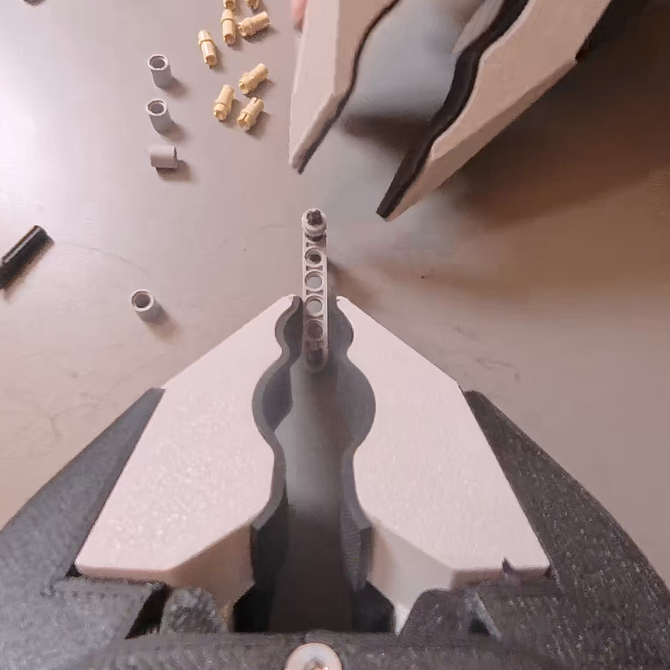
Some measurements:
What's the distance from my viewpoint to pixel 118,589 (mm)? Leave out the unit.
60
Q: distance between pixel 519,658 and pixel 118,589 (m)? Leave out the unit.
0.048
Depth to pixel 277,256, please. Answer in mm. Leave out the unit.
164
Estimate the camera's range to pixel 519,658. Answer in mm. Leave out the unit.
52
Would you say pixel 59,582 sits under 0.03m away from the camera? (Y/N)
N
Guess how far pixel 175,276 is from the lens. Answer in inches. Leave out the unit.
6.2
